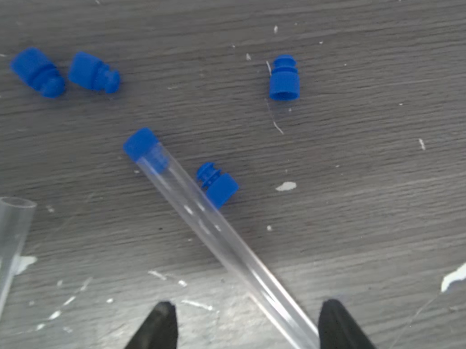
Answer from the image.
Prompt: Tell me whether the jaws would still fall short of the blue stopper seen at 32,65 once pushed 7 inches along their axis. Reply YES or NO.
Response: NO

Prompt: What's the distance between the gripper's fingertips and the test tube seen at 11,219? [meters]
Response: 0.126 meters

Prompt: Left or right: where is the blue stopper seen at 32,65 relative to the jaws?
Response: left

